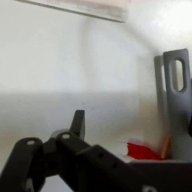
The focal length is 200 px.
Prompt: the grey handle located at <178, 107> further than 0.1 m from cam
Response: Yes

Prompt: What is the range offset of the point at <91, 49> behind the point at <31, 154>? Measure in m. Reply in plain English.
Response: Looks like 0.077 m.

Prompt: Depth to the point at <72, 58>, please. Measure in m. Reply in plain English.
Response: 0.177 m or so.

